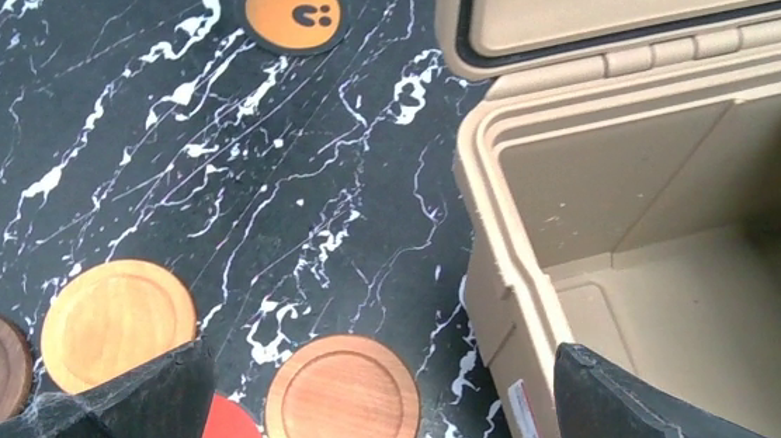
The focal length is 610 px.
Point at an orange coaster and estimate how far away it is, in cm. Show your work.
Pixel: (122, 309)
Edge pixels: (43, 352), (182, 284)
Apparent size = √((182 − 43)² + (352 − 284)²) = 155 px
Physical size ≈ 8.8 cm
Depth = focal length × physical size ÷ apparent size = 610 × 8.8 ÷ 155 = 34.6 cm
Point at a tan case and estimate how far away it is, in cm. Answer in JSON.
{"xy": [665, 256], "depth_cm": 39.5}
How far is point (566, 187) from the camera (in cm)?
28.4
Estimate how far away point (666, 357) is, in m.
0.375
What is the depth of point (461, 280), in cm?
39.0
